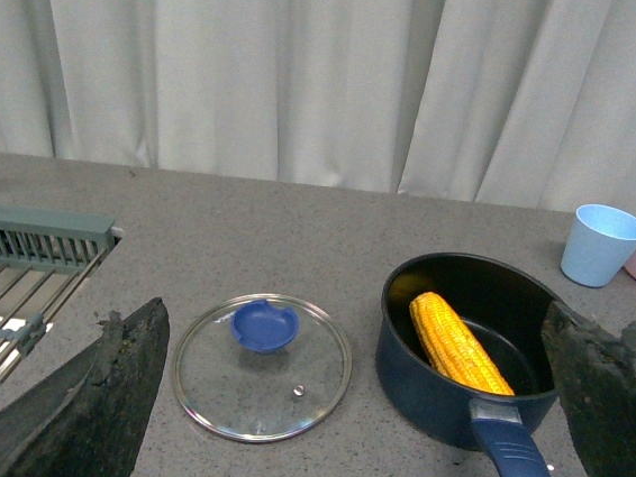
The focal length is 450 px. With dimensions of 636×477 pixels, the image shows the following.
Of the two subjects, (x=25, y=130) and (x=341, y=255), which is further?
(x=25, y=130)

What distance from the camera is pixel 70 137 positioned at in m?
0.748

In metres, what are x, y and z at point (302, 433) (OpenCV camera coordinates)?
(-0.013, 0.162, 0.371)

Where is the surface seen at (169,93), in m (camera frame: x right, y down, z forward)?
(-0.225, -0.219, 0.671)

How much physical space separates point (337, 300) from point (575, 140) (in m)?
0.444

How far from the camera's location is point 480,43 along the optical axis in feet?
1.927

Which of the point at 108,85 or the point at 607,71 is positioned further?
the point at 108,85

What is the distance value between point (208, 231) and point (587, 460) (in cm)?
56.2

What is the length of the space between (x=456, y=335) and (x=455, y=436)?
0.272ft

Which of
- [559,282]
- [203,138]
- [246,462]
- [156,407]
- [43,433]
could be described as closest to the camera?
[43,433]

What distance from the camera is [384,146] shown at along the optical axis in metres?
0.678

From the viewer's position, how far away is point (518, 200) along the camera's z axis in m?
0.718

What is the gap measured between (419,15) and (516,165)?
0.262 metres

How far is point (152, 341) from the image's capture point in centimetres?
8.8

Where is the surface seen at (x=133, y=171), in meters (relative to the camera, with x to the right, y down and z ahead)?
(-0.307, -0.112, 0.738)

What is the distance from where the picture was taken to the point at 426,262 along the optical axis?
443 millimetres

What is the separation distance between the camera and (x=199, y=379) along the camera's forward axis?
40.6cm

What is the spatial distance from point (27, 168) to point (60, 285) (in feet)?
0.834

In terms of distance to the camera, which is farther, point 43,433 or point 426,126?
point 426,126

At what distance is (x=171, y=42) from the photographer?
0.626m

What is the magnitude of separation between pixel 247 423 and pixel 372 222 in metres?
0.359

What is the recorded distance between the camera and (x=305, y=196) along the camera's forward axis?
700mm

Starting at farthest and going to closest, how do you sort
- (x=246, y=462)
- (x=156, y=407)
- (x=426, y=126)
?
(x=426, y=126) → (x=156, y=407) → (x=246, y=462)
